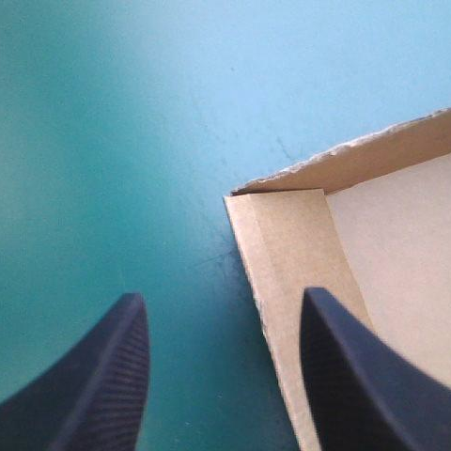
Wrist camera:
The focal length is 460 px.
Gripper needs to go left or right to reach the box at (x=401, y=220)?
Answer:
Right
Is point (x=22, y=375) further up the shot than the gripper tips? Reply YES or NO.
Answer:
NO
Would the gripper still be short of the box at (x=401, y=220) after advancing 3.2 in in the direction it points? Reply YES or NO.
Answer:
YES
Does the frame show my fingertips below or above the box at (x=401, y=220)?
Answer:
Below
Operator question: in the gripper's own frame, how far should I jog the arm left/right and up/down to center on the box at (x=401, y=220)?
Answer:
4.9 in to the right and 2.1 in down
